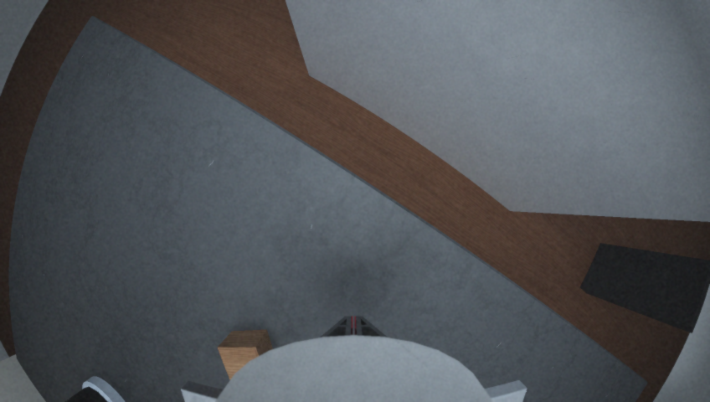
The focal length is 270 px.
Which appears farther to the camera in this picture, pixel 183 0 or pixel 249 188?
pixel 183 0

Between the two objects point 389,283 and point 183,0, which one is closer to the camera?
point 389,283

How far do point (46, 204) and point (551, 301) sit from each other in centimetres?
180.9

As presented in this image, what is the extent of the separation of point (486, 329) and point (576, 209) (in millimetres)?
761

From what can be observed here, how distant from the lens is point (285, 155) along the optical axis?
19.2 centimetres

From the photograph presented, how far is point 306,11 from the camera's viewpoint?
2.016 ft

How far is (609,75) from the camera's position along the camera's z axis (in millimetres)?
251

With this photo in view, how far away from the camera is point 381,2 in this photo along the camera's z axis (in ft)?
1.464

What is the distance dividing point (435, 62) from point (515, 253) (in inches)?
39.16

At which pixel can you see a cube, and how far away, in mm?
(243, 348), 159 mm

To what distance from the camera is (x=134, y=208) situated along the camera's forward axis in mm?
189

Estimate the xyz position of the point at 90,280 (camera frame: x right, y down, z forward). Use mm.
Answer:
(-287, 87, 187)

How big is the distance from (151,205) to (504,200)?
1197mm

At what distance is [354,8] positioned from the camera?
1.677ft

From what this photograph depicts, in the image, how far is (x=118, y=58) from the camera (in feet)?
0.618

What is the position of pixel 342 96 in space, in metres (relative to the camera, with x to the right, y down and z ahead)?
(-0.052, -0.448, 1.115)

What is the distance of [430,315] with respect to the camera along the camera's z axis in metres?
0.193

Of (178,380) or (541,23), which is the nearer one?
(178,380)
